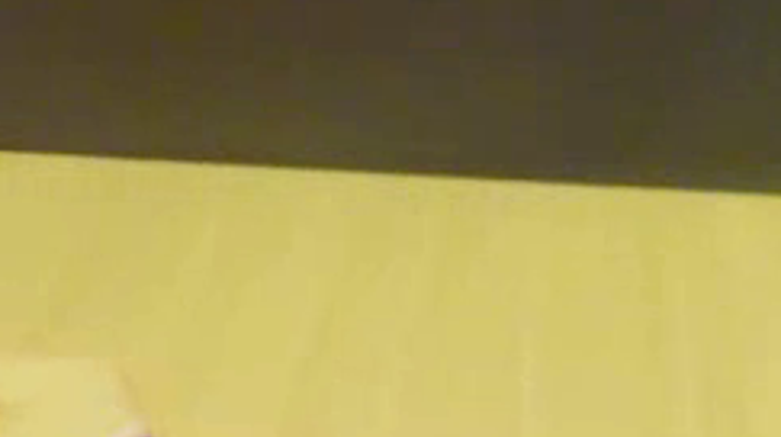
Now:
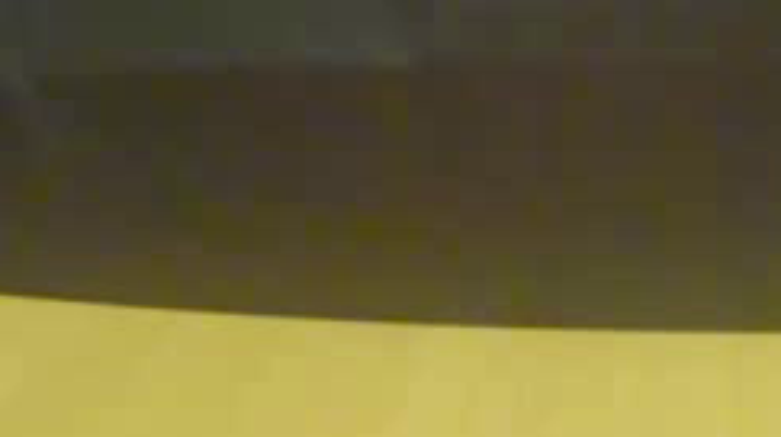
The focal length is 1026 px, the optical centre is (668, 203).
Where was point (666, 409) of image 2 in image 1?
[233, 272]
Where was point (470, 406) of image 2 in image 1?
[6, 258]
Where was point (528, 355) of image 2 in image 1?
[104, 198]
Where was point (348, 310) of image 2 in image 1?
out of view
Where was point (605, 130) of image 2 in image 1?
out of view
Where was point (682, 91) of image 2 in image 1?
out of view
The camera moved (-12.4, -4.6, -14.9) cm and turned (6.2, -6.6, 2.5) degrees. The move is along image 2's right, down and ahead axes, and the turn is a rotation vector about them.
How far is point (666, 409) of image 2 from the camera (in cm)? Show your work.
In image 1: (233, 272)
Lens distortion: too large to triangulate
Depth: about 53.8 cm
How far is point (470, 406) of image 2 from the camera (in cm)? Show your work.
In image 1: (6, 258)
Lens distortion: too large to triangulate
Depth: about 53.5 cm
